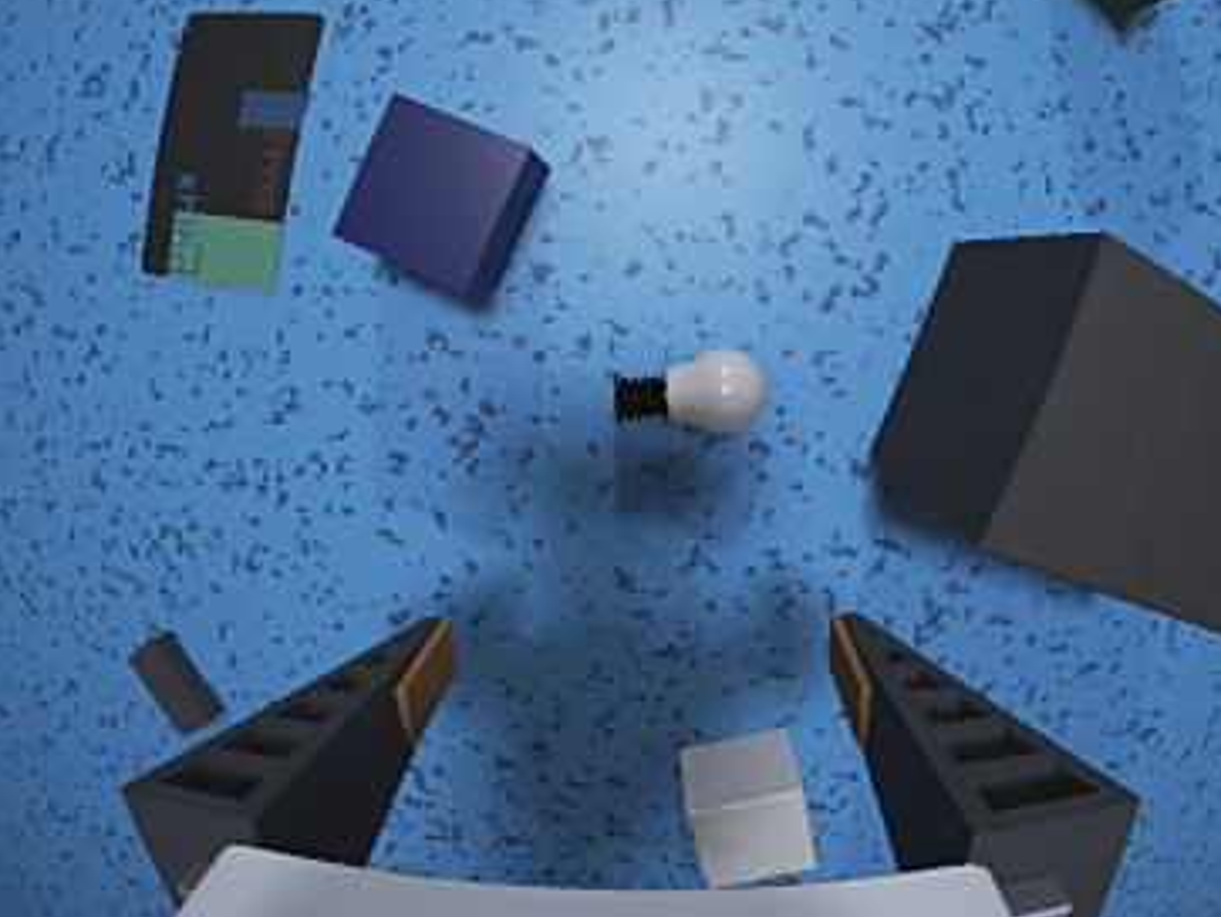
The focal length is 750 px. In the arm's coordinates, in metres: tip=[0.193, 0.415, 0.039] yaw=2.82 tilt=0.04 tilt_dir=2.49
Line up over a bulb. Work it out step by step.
Bulb: pixel (696, 392)
Where the gripper would land: (643, 511)
Gap right in the image ≈ 0.016 m
Gap up in the image ≈ 0.038 m
Image right, in the arm's axes = (cos(yaw), sin(yaw)) = (cos(2.82), sin(2.82)) = (-0.949, 0.316)
Image up, in the arm's axes = (-sin(yaw), cos(yaw)) = (-0.316, -0.949)
Move = gap right × image right + gap up × image up = 0.016 × (-0.949, 0.316) + 0.038 × (-0.316, -0.949) = (-0.027, -0.031) m
Target = tip + move = (0.193, 0.415) + (-0.027, -0.031) = (0.166, 0.384) m
Distance to move = √((-0.027)² + (-0.031)²) = 0.041 m
Already lined up (within 0.02 m)? 0.041 ≥ 0.02, so no
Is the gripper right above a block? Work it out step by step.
Block: pixel (747, 807)
Where the gripper would land: (643, 511)
Gap right in the image ≈ 0.027 m
Gap up in the image ≈ -0.083 m
Image right, in the arm's axes = (cos(yaw), sin(yaw)) = (cos(2.82), sin(2.82)) = (-0.949, 0.316)
Image up, in the arm's axes = (-sin(yaw), cos(yaw)) = (-0.316, -0.949)
Move = gap right × image right + gap up × image up = 0.027 × (-0.949, 0.316) + (-0.083) × (-0.316, -0.949) = (0.001, 0.087) m
Target = tip + move = (0.193, 0.415) + (0.001, 0.087) = (0.194, 0.502) m
Distance to move = √(0.001² + 0.087²) = 0.087 m
Lined up (within 0.02 m)? 0.087 ≥ 0.02, so no
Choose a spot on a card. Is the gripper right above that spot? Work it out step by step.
Card: pixel (231, 146)
Where the gripper would land: (643, 511)
Gap right in the image ≈ -0.123 m
Gap up in the image ≈ 0.116 m
Image right, in the arm's axes = (cos(yaw), sin(yaw)) = (cos(2.82), sin(2.82)) = (-0.949, 0.316)
Image up, in the arm's axes = (-sin(yaw), cos(yaw)) = (-0.316, -0.949)
Move = gap right × image right + gap up × image up = -0.123 × (-0.949, 0.316) + 0.116 × (-0.316, -0.949) = (0.080, -0.149) m
Target = tip + move = (0.193, 0.415) + (0.080, -0.149) = (0.273, 0.266) m
Distance to move = √(0.080² + (-0.149)²) = 0.169 m
Lined up (within 0.02 m)? 0.169 ≥ 0.02, so no
